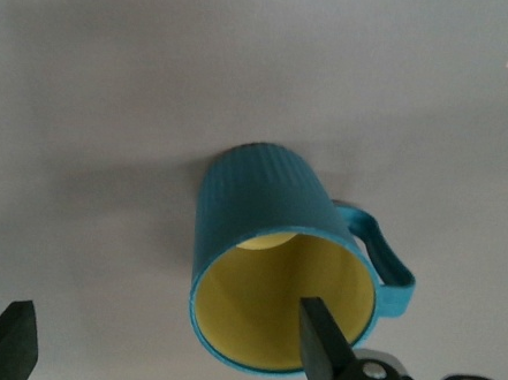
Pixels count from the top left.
Is the cup within a radius of 200 millimeters around the gripper fingertips?
=> Yes.
